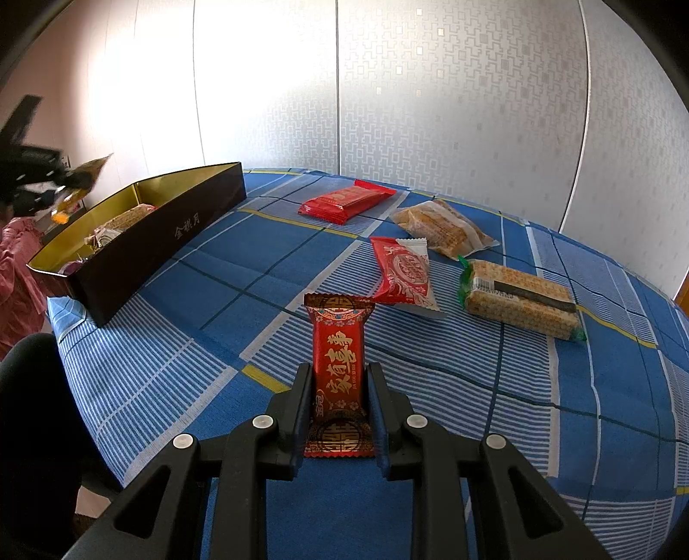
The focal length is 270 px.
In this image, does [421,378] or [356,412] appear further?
[421,378]

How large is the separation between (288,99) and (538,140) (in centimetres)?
41.9

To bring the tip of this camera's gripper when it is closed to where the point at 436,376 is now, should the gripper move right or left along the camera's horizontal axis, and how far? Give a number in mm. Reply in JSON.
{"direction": "right", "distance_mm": 49}

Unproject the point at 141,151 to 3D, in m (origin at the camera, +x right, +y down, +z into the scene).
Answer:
(-0.710, -0.535, 0.636)

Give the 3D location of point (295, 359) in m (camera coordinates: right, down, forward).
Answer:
(-0.023, 0.031, 0.137)

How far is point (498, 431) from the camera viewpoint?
3.89 inches

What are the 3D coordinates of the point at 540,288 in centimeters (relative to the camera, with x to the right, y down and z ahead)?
(14.7, -0.9, 15.3)

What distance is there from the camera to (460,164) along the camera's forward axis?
1.076 feet

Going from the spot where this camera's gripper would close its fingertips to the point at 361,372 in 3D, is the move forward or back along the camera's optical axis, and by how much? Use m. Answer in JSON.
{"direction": "back", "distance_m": 0.018}

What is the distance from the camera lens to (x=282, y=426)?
7.4 centimetres

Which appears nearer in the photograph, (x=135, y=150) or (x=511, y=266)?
(x=511, y=266)

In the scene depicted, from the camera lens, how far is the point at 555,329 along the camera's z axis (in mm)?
136

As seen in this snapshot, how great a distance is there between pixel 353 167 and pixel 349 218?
0.206 m

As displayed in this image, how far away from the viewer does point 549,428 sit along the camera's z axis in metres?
0.093

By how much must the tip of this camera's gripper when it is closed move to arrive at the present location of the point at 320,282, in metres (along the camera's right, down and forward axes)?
(-0.015, -0.049, 0.057)

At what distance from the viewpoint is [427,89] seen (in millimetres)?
276

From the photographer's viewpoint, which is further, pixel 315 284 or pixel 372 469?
pixel 315 284

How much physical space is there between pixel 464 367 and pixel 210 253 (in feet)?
0.727

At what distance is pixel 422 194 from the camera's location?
328mm

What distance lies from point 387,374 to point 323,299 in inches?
1.99

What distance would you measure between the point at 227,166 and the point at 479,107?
14.49 inches

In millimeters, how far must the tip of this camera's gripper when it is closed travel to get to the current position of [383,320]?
45

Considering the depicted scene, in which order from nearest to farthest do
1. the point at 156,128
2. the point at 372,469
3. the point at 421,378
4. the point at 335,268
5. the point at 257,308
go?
the point at 372,469
the point at 421,378
the point at 257,308
the point at 335,268
the point at 156,128

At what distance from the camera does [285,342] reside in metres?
0.146

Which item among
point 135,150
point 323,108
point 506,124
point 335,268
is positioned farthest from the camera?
point 135,150

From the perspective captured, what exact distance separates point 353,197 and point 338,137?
0.199m

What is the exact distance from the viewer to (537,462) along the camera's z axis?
0.081 meters
